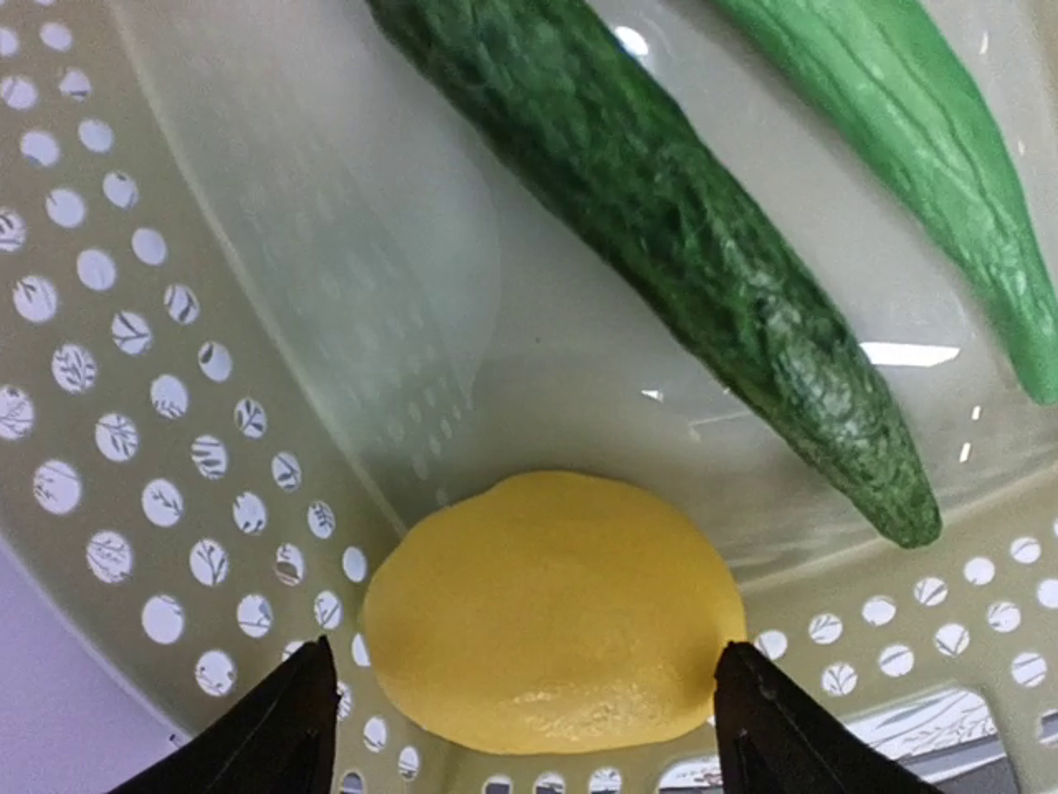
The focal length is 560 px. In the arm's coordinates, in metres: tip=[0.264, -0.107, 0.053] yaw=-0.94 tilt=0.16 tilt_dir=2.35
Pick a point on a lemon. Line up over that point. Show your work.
Lemon: pixel (556, 612)
Where the gripper would land: (526, 675)
Error right in the picture ≈ 0.005 m
Error up in the picture ≈ 0.010 m
Picture right, in the arm's axes = (cos(yaw), sin(yaw)) = (cos(-0.94), sin(-0.94)) = (0.590, -0.808)
Picture up, in the arm's axes = (-sin(yaw), cos(yaw)) = (0.808, 0.590)
Move = error right × picture right + error up × picture up = 0.005 × (0.590, -0.808) + 0.010 × (0.808, 0.590) = (0.011, 0.002) m
Target = tip + move = (0.264, -0.107) + (0.011, 0.002) = (0.275, -0.105) m
Length of the move = √(0.011² + 0.002²) = 0.011 m
Already lined up (within 0.02 m)? 0.011 < 0.02, so yes
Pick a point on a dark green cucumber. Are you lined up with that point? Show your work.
Dark green cucumber: pixel (592, 136)
Where the gripper would land: (526, 675)
Error right in the picture ≈ 0.006 m
Error up in the picture ≈ 0.086 m
Picture right, in the arm's axes = (cos(yaw), sin(yaw)) = (cos(-0.94), sin(-0.94)) = (0.590, -0.808)
Picture up, in the arm's axes = (-sin(yaw), cos(yaw)) = (0.808, 0.590)
Move = error right × picture right + error up × picture up = 0.006 × (0.590, -0.808) + 0.086 × (0.808, 0.590) = (0.073, 0.046) m
Target = tip + move = (0.264, -0.107) + (0.073, 0.046) = (0.337, -0.061) m
Length of the move = √(0.073² + 0.046²) = 0.086 m
Lined up (within 0.02 m)? 0.086 ≥ 0.02, so no
